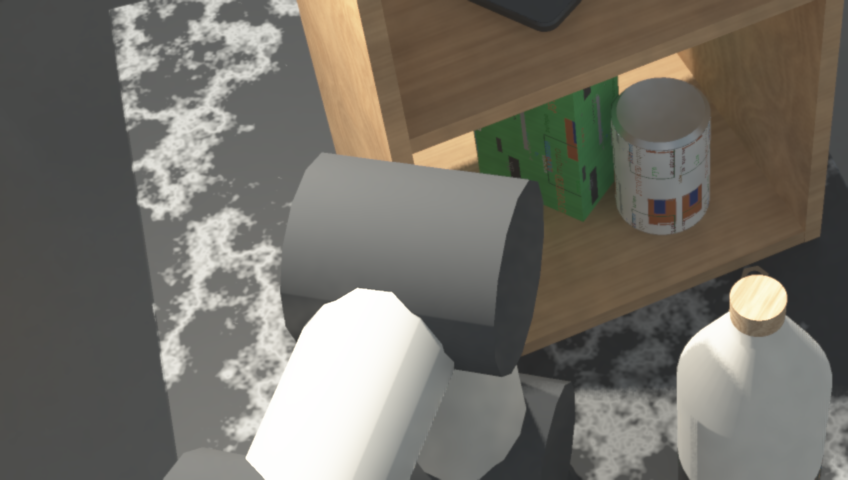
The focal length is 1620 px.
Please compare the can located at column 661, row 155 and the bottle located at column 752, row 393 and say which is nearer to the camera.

The bottle

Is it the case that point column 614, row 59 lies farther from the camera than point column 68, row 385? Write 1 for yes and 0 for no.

0

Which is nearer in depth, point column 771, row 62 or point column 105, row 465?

Point column 771, row 62

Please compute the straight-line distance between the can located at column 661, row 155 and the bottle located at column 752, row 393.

1.1 feet

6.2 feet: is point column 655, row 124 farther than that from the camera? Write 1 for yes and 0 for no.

0

